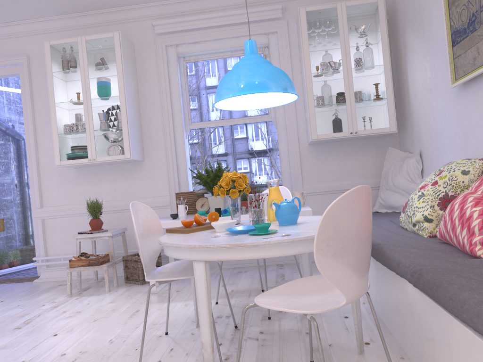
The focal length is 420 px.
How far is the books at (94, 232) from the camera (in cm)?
421.3
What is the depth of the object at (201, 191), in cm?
415.8
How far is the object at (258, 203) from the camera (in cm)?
238.7
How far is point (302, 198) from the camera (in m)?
3.82
